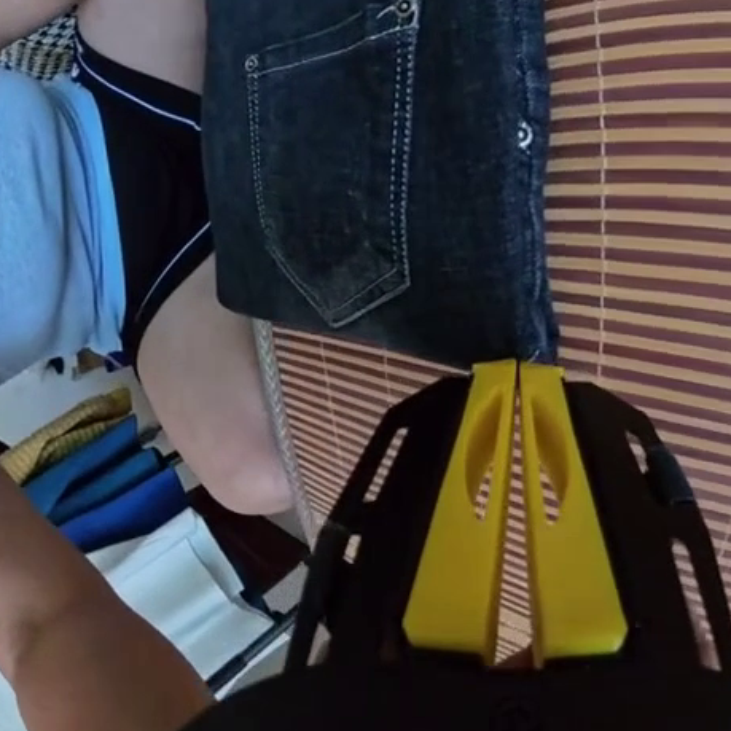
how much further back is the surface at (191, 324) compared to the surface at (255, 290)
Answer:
26.5 centimetres
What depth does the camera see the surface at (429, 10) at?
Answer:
21.0 centimetres
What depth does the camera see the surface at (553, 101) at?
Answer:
22.0 centimetres
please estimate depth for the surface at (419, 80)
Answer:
23.1 centimetres
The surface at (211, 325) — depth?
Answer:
72.7 centimetres
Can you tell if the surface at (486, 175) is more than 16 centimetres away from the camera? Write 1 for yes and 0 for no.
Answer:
1
